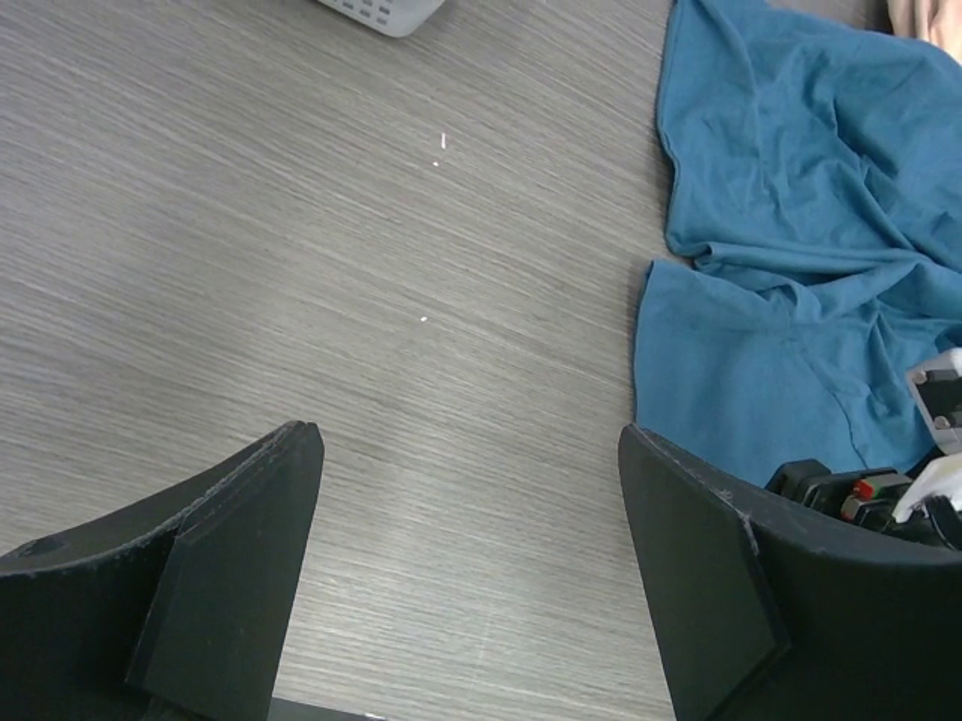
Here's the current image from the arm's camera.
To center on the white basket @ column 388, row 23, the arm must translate left.
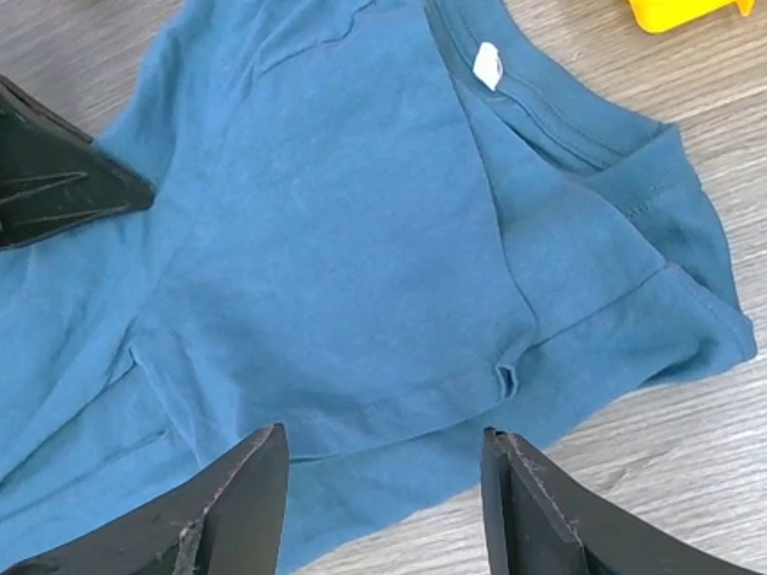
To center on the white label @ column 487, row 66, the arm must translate right.
